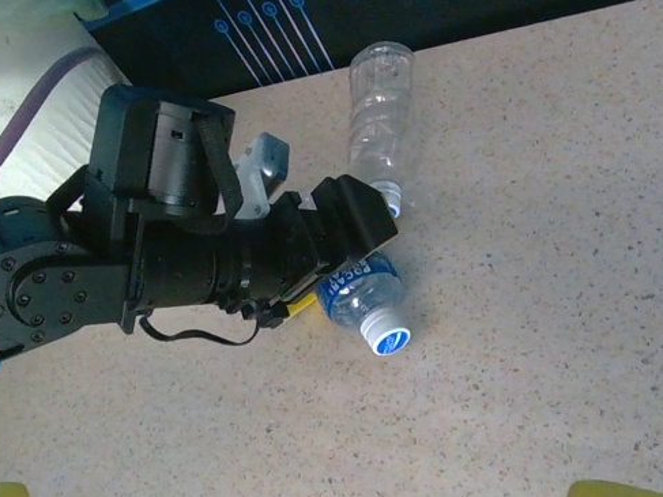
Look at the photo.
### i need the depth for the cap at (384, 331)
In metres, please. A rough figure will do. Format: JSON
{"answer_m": 0.37}

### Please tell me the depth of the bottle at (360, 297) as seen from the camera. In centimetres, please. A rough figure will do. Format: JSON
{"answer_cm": 38}

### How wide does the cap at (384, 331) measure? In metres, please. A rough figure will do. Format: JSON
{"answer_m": 0.03}

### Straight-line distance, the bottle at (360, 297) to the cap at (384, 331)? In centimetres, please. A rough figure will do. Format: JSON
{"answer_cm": 3}

